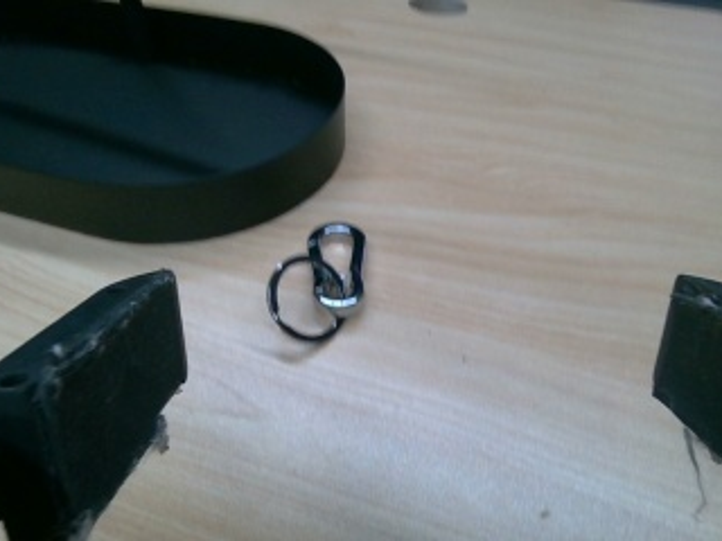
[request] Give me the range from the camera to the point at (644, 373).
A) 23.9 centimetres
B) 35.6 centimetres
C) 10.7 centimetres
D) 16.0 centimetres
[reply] D)
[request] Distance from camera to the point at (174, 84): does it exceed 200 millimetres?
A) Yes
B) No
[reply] A)
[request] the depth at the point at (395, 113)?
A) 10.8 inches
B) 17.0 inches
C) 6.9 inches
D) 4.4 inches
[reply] A)
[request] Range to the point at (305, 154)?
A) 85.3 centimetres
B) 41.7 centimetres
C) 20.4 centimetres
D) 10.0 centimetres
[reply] C)
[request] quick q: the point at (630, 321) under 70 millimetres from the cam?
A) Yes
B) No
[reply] B)
